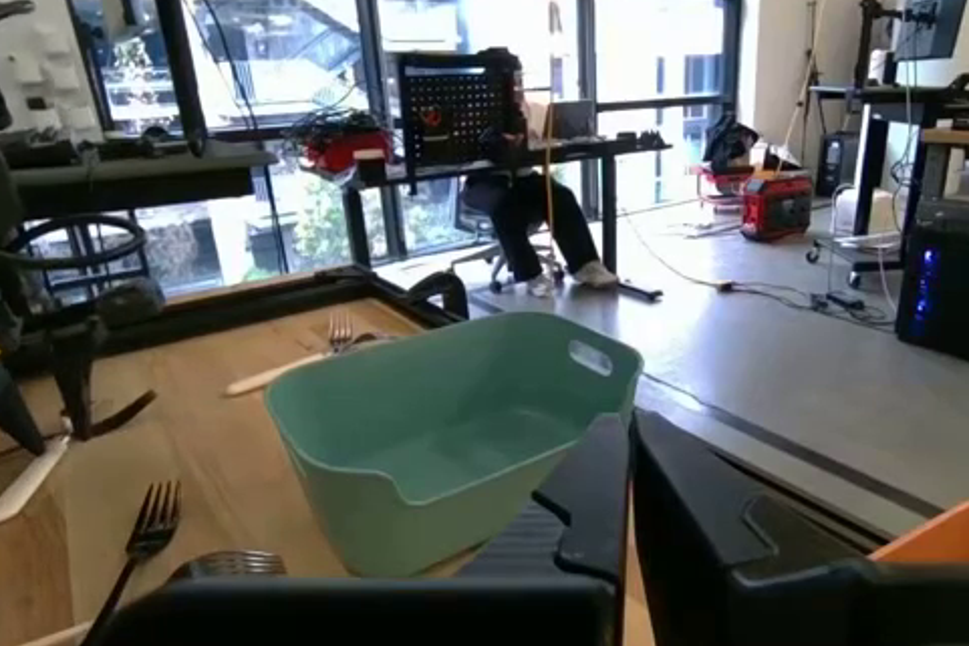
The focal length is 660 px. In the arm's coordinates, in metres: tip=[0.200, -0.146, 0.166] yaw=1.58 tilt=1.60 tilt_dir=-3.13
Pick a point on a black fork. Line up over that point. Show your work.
Black fork: pixel (162, 506)
Where the gripper would land: below the image
Error right in the image ≈ -0.270 m
Error up in the image ≈ 0.251 m
Image right, in the arm's axes = (cos(yaw), sin(yaw)) = (cos(1.58), sin(1.58)) = (-0.009, 1.000)
Image up, in the arm's axes = (-sin(yaw), cos(yaw)) = (-1.000, -0.009)
Move = error right * image right + error up * image up = -0.270 * (-0.009, 1.000) + 0.251 * (-1.000, -0.009) = (-0.249, -0.272) m
Target = tip + move = (0.200, -0.146) + (-0.249, -0.272) = (-0.049, -0.418) m
Length of the move = sqrt((-0.249)^2 + (-0.272)^2) = 0.369 m
Lined up before moving (within 0.02 m)? 0.369 >= 0.02, so no
